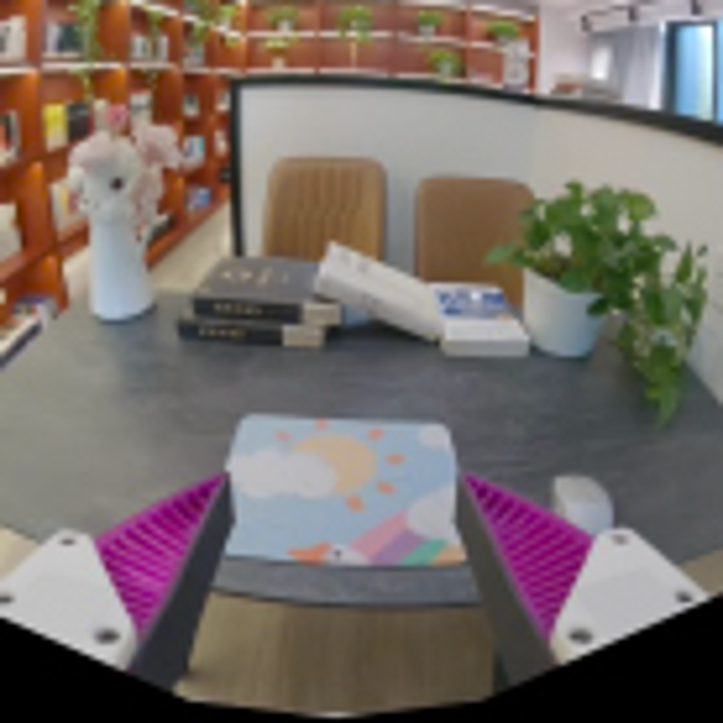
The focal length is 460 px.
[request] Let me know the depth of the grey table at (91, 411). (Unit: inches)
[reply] About 21 in.
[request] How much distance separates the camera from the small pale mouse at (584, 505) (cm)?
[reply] About 40 cm.
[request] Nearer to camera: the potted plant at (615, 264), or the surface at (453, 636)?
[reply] The potted plant at (615, 264).
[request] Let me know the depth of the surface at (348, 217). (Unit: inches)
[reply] About 60 in.
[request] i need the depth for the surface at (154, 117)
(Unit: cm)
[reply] About 273 cm.
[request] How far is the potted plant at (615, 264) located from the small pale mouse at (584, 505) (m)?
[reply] About 0.32 m.
